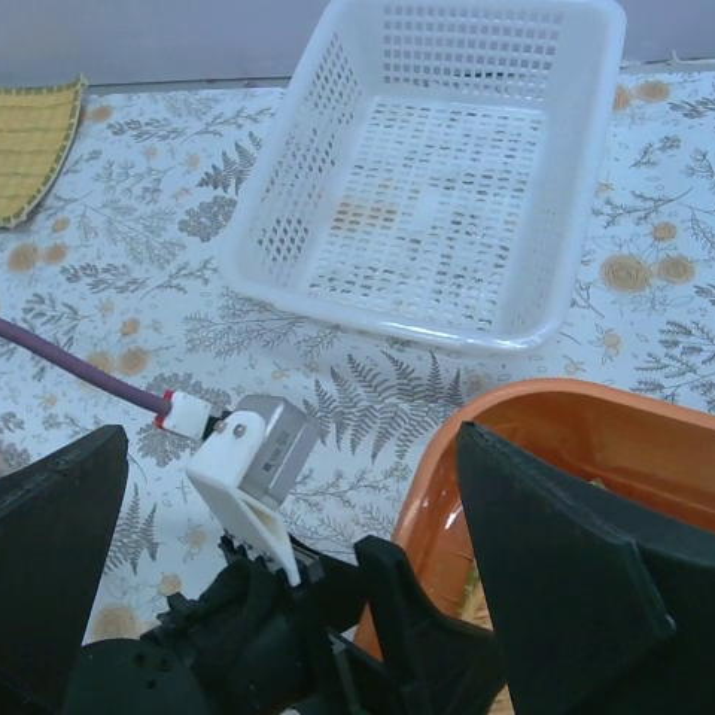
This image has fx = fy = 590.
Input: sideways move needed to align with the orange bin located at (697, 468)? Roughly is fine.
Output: About 23 cm right, I think.
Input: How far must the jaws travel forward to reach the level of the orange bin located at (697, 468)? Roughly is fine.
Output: Roughly 9 cm.
